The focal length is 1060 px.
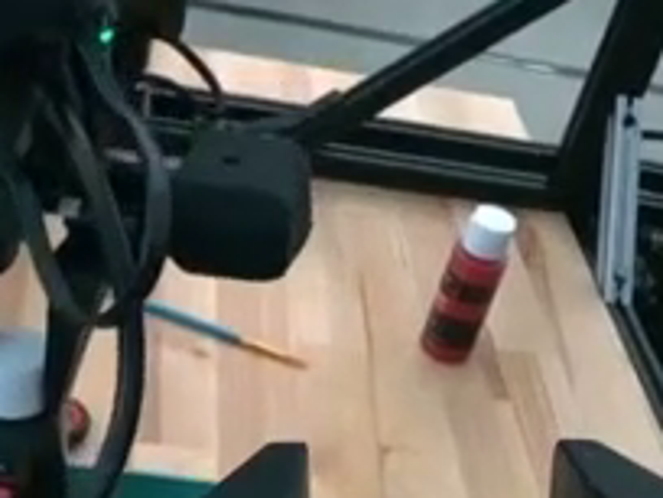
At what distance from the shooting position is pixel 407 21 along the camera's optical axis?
314.2 cm

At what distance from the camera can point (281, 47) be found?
283.0 centimetres

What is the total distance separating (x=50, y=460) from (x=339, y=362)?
10.41 inches

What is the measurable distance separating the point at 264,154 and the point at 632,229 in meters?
0.476

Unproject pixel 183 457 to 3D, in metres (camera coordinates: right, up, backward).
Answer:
(-0.076, -0.108, -0.539)

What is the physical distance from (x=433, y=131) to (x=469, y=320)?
24.8 cm

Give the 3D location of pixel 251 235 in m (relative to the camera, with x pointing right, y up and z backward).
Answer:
(-0.024, 0.004, -0.322)

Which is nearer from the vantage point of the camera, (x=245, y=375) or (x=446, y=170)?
(x=245, y=375)

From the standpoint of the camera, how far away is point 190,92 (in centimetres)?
79.6

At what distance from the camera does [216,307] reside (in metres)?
0.643

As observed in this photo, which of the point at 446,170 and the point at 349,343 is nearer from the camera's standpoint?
the point at 349,343

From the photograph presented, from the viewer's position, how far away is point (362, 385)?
61.4cm

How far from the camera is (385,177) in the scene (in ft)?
2.608

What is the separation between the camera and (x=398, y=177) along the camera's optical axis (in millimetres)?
796

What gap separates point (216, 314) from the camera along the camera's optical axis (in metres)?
0.637

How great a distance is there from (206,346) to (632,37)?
0.375 meters

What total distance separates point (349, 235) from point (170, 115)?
163 mm

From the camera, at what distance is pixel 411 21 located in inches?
123.91

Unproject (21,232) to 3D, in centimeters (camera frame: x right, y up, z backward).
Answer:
(-8.3, 0.4, -28.4)

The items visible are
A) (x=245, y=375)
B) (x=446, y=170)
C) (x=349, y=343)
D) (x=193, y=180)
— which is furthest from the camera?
(x=446, y=170)

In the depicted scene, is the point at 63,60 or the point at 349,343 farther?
the point at 349,343

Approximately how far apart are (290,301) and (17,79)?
40.4cm

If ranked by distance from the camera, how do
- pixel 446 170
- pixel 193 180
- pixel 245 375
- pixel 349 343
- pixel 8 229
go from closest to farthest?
pixel 8 229
pixel 193 180
pixel 245 375
pixel 349 343
pixel 446 170
